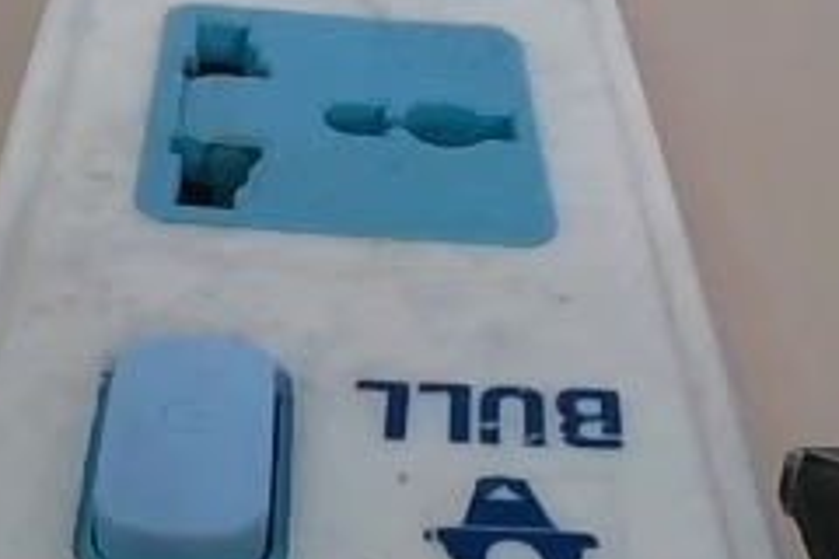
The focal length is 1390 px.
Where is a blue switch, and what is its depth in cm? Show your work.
Pixel: (183, 473)
Edge pixels: (94, 457), (282, 463)
Span in the image = sqrt((282 - 94)^2 + (463 - 457)^2) = 188 px
Real span ≈ 1.1 cm
Distance from the camera = focal length * real span / span in the image = 1390 * 1.1 / 188 = 8.1 cm
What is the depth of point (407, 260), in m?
0.101
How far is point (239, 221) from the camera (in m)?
0.104
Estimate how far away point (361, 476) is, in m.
0.085
